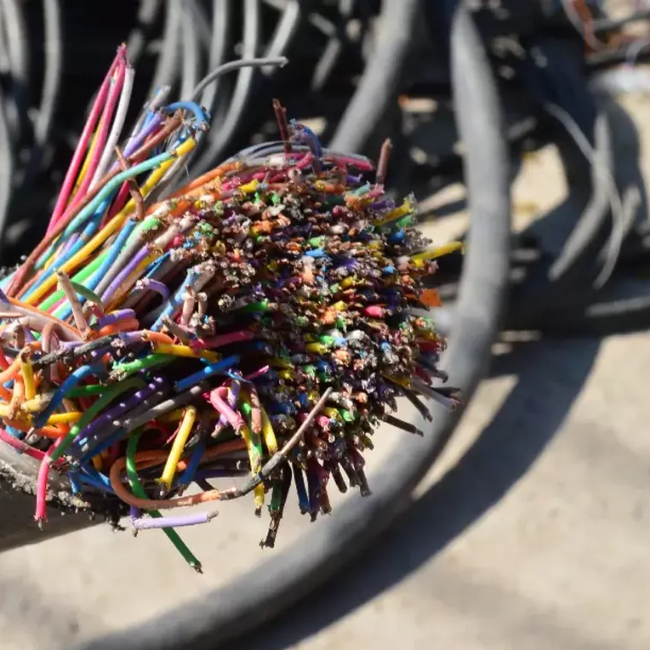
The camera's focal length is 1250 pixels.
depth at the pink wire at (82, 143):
7.7 inches
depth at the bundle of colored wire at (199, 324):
6.8 inches
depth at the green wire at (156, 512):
7.6 inches
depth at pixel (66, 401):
7.1 inches
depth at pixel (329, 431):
7.1 inches
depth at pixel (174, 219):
7.0 inches
